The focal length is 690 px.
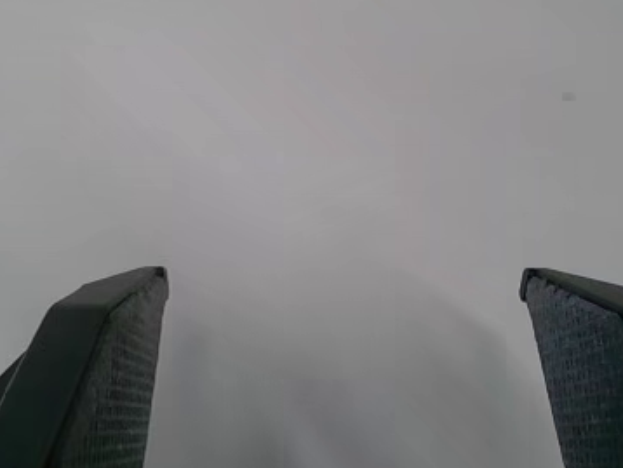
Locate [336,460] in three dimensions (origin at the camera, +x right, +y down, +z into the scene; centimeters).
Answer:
(0.4, 4.0, 12.0)

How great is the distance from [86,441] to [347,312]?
7.9 cm

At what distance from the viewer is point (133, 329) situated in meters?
0.085

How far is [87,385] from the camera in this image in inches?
2.66

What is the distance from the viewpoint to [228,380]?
0.421 feet

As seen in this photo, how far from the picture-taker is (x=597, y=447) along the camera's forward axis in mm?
81

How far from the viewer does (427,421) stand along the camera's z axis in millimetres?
124

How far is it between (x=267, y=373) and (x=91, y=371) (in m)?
0.064

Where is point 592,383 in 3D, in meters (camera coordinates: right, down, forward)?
(0.033, 0.018, 0.082)

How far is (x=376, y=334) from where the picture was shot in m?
0.136

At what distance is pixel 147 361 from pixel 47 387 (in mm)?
27

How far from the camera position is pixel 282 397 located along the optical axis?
12.7 cm

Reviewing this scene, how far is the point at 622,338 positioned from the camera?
7.6 cm

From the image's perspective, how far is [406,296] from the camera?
0.466ft

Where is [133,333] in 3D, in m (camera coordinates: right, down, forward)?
(-0.022, 0.012, 0.085)
